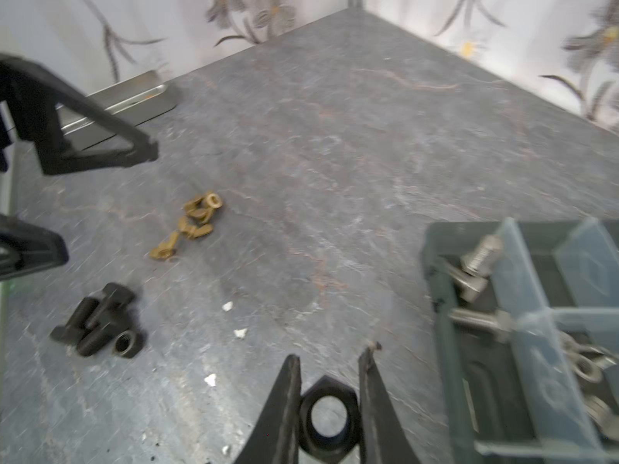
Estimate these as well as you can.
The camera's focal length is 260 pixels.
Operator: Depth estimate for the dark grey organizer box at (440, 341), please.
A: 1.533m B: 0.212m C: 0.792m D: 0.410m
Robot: B
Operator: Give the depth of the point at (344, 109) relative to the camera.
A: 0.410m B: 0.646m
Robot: A
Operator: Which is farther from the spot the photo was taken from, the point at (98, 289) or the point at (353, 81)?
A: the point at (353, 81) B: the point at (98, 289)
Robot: A
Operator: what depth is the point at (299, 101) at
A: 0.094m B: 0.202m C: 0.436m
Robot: C
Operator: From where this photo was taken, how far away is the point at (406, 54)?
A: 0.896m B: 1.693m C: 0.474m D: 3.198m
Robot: C
